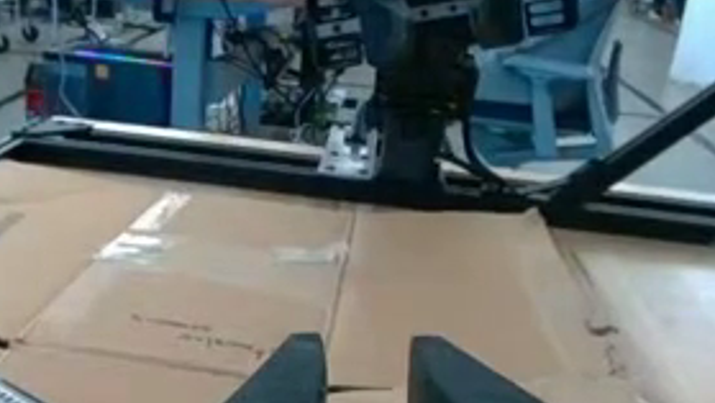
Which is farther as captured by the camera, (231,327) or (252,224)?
(252,224)

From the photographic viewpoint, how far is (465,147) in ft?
2.747

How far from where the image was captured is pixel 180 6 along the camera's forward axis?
2.460 meters

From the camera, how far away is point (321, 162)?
79.9 cm

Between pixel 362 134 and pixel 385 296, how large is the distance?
0.302 meters

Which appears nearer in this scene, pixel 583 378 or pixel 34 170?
pixel 583 378

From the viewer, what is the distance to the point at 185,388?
433 mm

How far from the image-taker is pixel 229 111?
273.6 centimetres

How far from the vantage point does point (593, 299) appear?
2.042 feet

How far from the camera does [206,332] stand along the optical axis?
493 mm

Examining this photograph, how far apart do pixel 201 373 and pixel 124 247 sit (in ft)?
0.612

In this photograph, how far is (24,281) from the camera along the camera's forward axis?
0.524m

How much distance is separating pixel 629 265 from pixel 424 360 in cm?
65.0

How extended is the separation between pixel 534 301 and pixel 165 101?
225.1 cm

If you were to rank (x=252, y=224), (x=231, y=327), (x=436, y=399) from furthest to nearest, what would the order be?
(x=252, y=224), (x=231, y=327), (x=436, y=399)

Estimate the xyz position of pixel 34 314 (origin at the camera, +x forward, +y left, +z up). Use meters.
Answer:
(0.485, 0.195, -0.068)

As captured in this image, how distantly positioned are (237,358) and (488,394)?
1.316 feet

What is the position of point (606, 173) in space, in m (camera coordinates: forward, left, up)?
(0.774, -0.224, 0.025)

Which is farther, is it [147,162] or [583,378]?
[147,162]

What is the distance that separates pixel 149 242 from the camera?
2.016 ft

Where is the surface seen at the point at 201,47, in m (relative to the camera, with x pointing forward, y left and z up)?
(2.525, 0.482, 0.468)

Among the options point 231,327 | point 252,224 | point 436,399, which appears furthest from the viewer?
point 252,224

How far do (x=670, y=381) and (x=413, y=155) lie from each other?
317 mm
